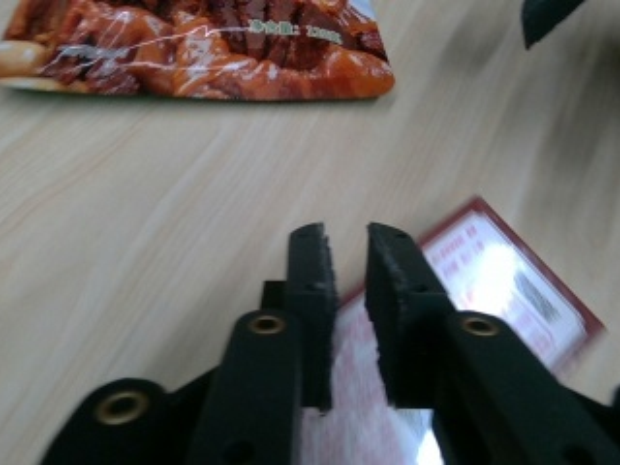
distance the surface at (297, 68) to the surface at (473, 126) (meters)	0.082
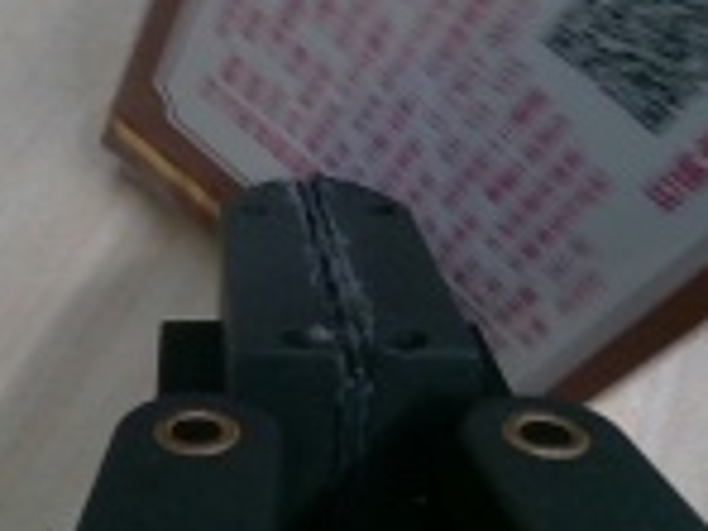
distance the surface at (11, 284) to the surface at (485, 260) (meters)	0.059
